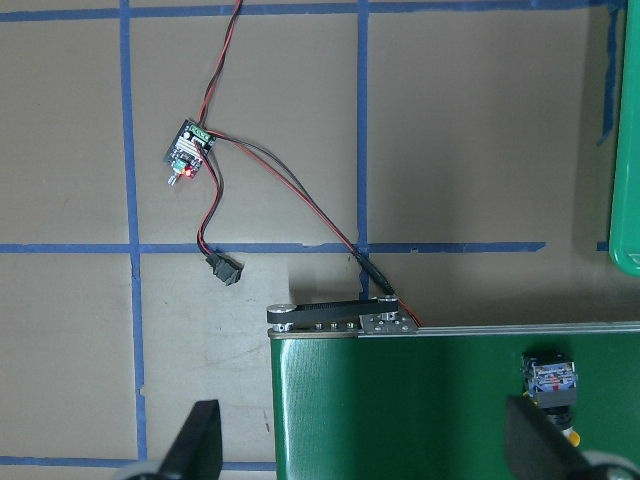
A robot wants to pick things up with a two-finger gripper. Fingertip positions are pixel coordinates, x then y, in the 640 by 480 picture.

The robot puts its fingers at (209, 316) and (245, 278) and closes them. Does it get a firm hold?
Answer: No

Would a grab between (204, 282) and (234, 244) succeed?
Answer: Yes

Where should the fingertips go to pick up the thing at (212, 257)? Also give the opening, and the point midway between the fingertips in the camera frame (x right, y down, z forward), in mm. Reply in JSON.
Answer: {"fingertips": [[212, 282], [234, 251]], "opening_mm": 41, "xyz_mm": [-103, 26, 484]}

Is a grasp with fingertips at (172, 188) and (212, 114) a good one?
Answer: Yes

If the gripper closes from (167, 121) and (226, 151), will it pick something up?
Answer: Yes

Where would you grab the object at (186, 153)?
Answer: [[172, 184], [202, 112]]

